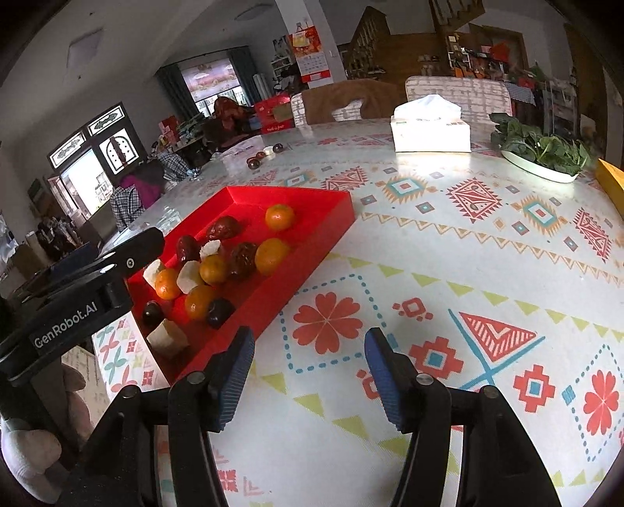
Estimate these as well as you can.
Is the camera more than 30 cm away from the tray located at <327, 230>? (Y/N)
N.
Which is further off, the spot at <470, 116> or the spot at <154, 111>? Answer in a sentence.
It would be the spot at <154, 111>.
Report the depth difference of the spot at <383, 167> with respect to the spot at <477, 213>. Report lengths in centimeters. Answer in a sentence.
The spot at <383, 167> sits 12.5 cm further back.
